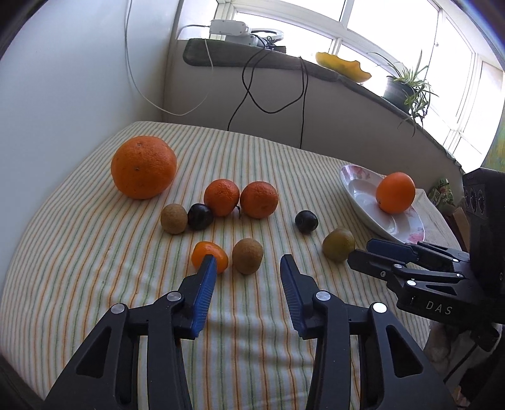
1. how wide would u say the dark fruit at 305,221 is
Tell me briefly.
Probably around 22mm.
